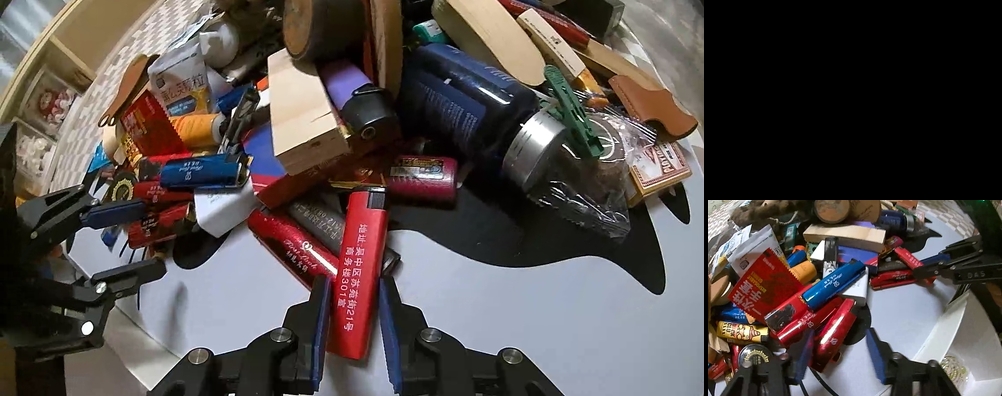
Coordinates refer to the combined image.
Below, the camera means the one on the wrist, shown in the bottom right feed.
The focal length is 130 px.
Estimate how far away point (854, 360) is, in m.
0.133
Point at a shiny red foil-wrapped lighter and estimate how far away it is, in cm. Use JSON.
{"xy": [834, 335], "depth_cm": 11.7}
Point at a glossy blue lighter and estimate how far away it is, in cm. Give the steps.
Pixel: (834, 282)
Endpoints: (828, 274), (840, 290)
Apparent span = √((840 - 828)² + (290 - 274)²) = 20 px
Real span ≈ 2.1 cm
Depth = focal length × real span / apparent span = 130 × 2.1 / 20 = 13.7 cm
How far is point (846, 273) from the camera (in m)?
0.140
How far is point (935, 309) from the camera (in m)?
0.156
